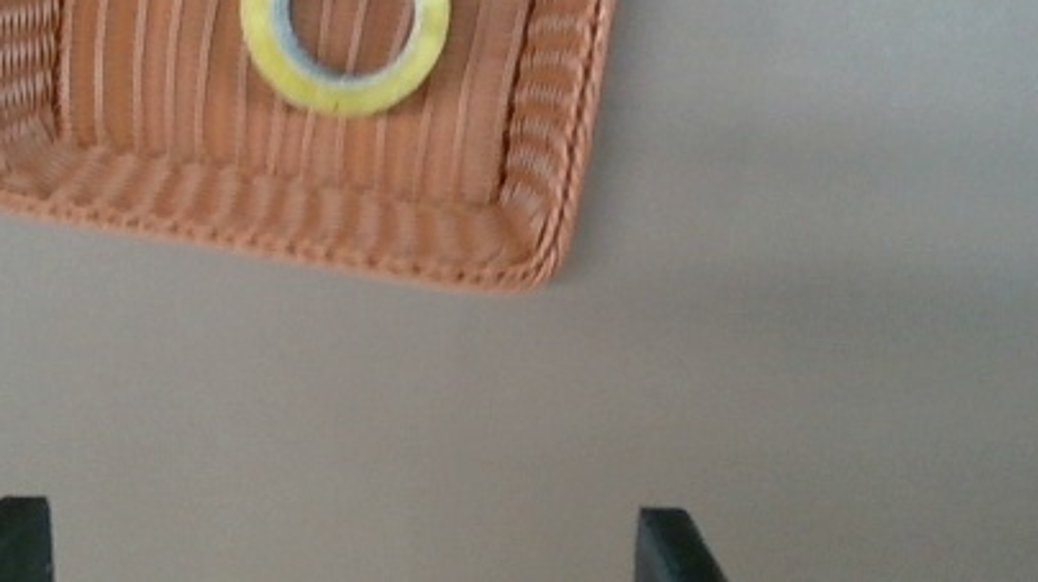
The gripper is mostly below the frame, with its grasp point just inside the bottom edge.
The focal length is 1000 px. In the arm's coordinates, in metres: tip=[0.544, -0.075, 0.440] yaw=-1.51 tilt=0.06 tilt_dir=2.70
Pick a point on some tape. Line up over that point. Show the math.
Tape: pixel (306, 83)
Going straight down, the gripper lands at: (412, 187)
Gap right in the picture ≈ -0.054 m
Gap up in the picture ≈ 0.064 m
Picture right, in the arm's axes = (cos(yaw), sin(yaw)) = (cos(-1.51), sin(-1.51)) = (0.061, -0.998)
Picture up, in the arm's axes = (-sin(yaw), cos(yaw)) = (0.998, 0.061)
Move = gap right · picture right + gap up · picture up = -0.054 · (0.061, -0.998) + 0.064 · (0.998, 0.061) = (0.061, 0.058) m
Target = tip + move = (0.544, -0.075) + (0.061, 0.058) = (0.605, -0.017) m
Distance to move = √(0.061² + 0.058²) = 0.084 m
Lined up already (within 0.02 m)? 0.084 ≥ 0.02, so no
